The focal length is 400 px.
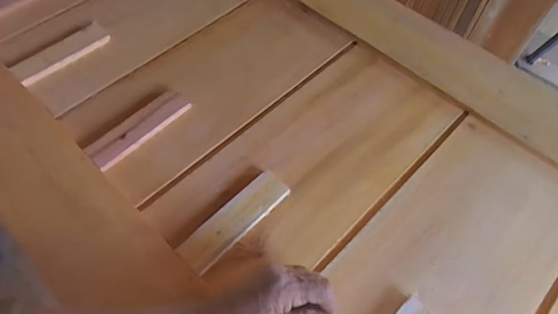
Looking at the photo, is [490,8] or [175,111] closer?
[175,111]

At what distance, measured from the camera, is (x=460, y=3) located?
1578 millimetres

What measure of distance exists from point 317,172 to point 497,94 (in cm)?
30.9

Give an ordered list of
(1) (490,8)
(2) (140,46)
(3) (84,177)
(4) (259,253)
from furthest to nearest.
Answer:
(1) (490,8)
(2) (140,46)
(3) (84,177)
(4) (259,253)

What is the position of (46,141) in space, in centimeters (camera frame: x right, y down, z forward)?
(-32.2, -2.1, 54.9)

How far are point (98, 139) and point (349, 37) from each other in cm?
43.2

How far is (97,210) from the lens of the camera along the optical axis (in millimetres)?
508

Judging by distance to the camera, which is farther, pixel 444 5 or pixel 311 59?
pixel 444 5

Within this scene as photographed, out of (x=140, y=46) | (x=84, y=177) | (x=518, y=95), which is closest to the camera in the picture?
(x=84, y=177)

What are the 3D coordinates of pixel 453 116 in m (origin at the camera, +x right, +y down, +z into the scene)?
(0.258, -0.060, 0.587)

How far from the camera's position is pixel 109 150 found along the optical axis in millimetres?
541

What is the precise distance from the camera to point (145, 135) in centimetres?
55.7

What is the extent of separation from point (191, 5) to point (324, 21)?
0.787 ft

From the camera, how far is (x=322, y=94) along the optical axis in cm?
60.7

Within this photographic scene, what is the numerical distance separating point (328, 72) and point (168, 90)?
9.92 inches

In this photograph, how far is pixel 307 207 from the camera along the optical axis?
1.680 ft

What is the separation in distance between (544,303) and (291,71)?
0.45 m

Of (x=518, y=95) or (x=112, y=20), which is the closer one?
(x=518, y=95)

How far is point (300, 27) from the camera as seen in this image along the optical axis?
0.67m

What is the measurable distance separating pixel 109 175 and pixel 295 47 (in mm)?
340

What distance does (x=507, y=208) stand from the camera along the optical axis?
508mm

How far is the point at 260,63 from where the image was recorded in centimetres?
61.2

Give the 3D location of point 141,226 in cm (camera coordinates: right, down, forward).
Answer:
(-17.1, 8.7, 49.3)
